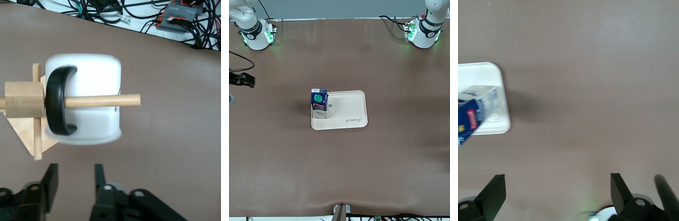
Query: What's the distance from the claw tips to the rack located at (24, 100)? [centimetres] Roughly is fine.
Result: ~9 cm
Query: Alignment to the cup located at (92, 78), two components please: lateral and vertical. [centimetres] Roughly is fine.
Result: 2 cm right / 9 cm up
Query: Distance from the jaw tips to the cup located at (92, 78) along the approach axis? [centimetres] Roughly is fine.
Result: ~3 cm
